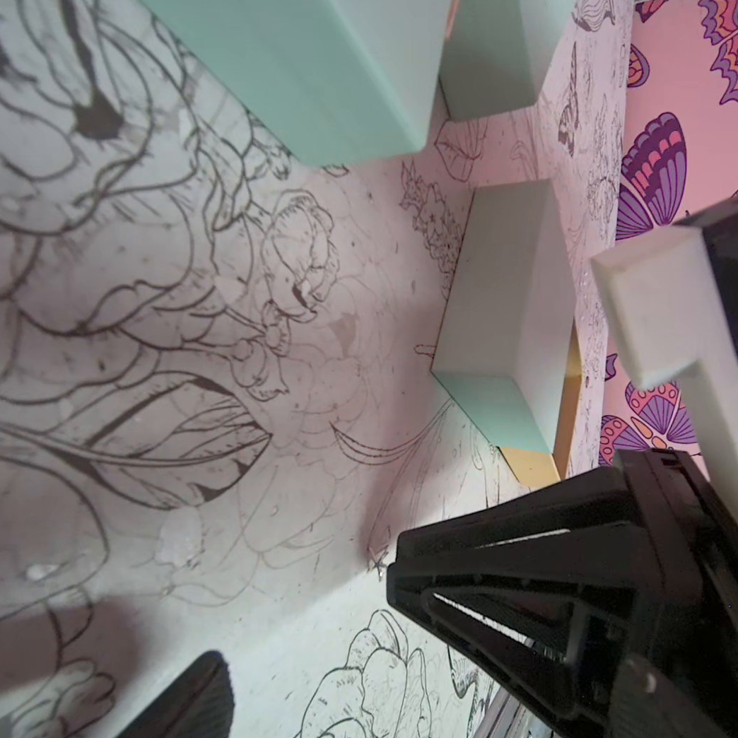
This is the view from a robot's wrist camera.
From this vantage point, how far off is the mint drawer-style jewelry box at pixel (505,312)? Roughly is fine. -> The mint drawer-style jewelry box at pixel (505,312) sits about 198 millimeters away.
Lateral shift needed to align the end effector with the mint drawer-style jewelry box at pixel (505,312)? Roughly is fine. -> My estimate is 33 millimeters to the right.
tell me up or down in the wrist image to point at the mint drawer-style jewelry box at pixel (505,312) -> Should be up.
